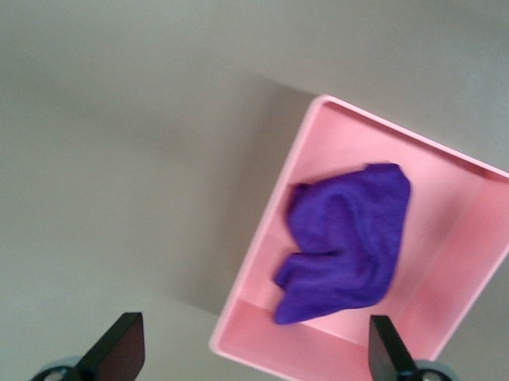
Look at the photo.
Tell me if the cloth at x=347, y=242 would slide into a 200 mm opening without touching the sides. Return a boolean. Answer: true
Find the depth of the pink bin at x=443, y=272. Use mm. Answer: ~473 mm
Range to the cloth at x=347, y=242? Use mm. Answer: ~460 mm
